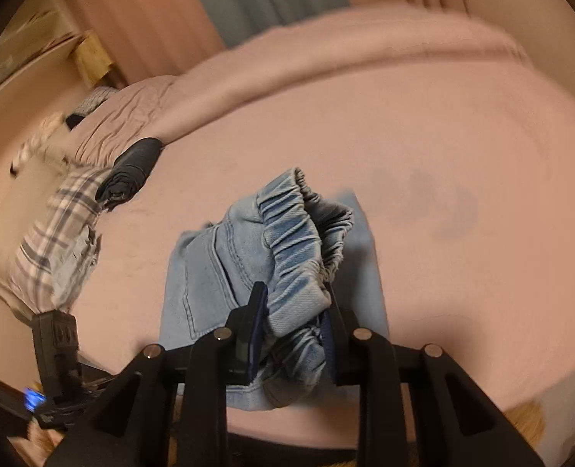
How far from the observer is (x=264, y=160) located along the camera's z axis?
0.36 metres

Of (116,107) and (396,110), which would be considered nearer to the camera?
(396,110)

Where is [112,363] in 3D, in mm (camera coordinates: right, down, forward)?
(-286, 213, 258)

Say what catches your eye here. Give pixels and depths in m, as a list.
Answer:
- bunched elastic waistband [294, 247]: 0.116 m

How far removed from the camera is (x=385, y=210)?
0.742 ft

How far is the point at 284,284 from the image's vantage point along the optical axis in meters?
0.11

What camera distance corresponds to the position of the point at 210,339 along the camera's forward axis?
7.5 cm

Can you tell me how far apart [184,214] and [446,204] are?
0.38 metres

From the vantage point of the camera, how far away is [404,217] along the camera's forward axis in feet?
0.70

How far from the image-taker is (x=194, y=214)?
0.36m

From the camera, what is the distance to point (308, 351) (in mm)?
107

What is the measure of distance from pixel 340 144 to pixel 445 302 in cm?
25.1

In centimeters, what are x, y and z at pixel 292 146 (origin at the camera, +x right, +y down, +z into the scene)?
(0.8, -13.9, 35.7)

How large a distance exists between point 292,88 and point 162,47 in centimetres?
122.5

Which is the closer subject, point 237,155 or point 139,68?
point 237,155

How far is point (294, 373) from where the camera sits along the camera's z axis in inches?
4.26

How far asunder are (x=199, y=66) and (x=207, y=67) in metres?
0.16

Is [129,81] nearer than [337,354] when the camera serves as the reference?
No
